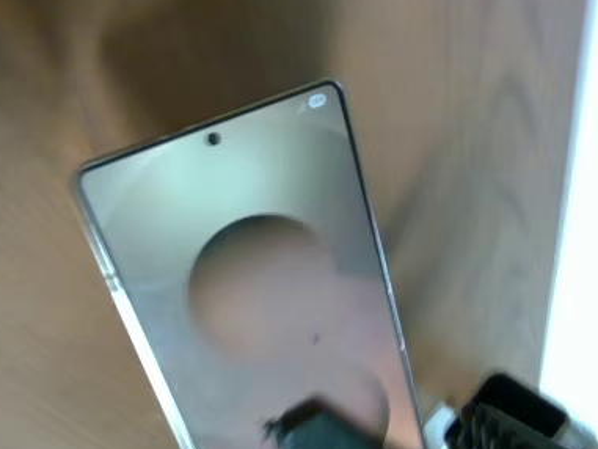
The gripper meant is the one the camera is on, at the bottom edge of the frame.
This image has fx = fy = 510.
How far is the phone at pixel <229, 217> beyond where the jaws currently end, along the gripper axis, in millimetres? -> approximately 59 millimetres
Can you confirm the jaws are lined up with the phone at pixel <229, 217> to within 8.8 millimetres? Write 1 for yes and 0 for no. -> 0
